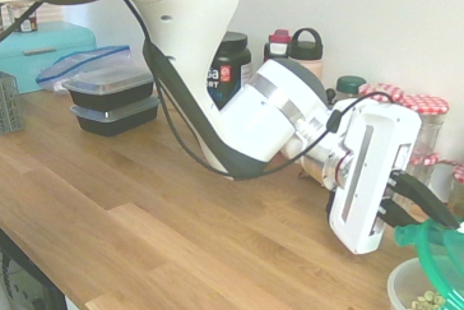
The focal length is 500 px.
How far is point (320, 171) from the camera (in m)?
0.666
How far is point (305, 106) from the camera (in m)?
0.649
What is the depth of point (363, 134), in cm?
62.5
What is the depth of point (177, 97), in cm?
55.1
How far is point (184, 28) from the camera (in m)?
0.488
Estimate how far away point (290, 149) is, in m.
0.719
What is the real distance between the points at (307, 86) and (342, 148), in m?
0.092
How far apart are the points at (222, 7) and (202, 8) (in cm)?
2.4
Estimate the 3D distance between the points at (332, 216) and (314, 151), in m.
0.096
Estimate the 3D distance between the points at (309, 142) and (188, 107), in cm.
19.4
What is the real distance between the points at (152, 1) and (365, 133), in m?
0.302
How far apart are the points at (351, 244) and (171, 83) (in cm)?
32.1
